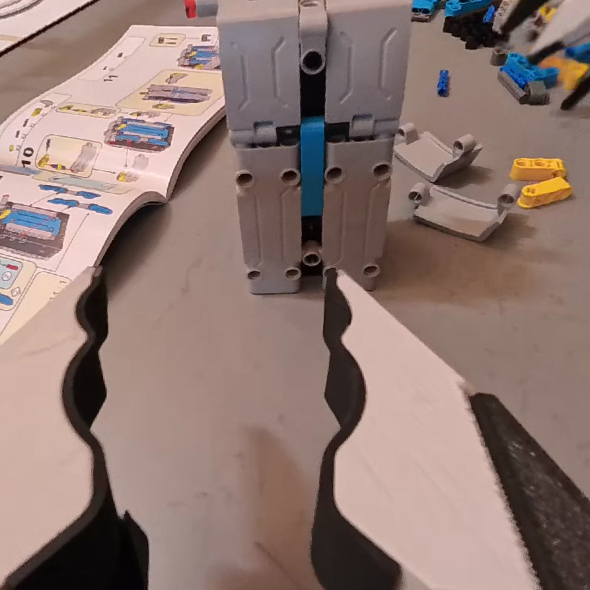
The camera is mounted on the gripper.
Q1. Where along the depth axis is the spot at pixel (190, 372), counting from the camera? A rough figure will do. Write numbers in words.
A1. Twenty-one centimetres.

Q2. depth of the open instruction booklet seen at (1, 232)
A rough figure will do. Write numbers in words.
A2. Twenty-four centimetres.

Q3. Quick sanity check: the spot at pixel (38, 380) more than 4.5 centimetres out from the camera?
A3. Yes.

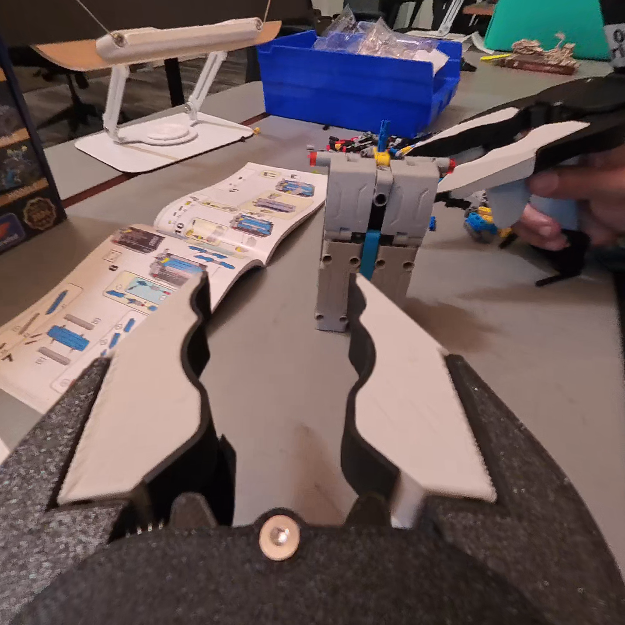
Q4. Where along the depth axis is the spot at pixel (25, 97), counting from the camera? A rough figure will do. Write numbers in words.
A4. Two hundred seventy-two centimetres.

Q5. depth of the upright brick model seen at (374, 235)
A rough figure will do. Write numbers in words.
A5. Twenty centimetres.

Q6. Quick sanity check: the spot at pixel (292, 135) more than 100 centimetres out from the camera?
A6. No.

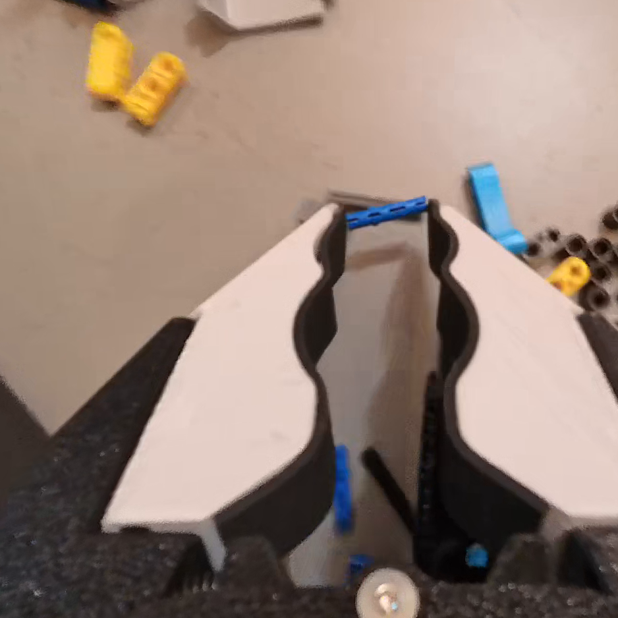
Q7. Where along the depth axis is the short blue perforated beam seen at (387, 209), counting from the camera? A rough figure will do. Write numbers in words.
A7. Sixteen centimetres.

Q8. depth of the spot at pixel (397, 428)
A rough figure will do. Write numbers in words.
A8. Sixteen centimetres.

Q9. Quick sanity check: the spot at pixel (98, 363) more than 8 centimetres out from the camera?
A9. Yes.

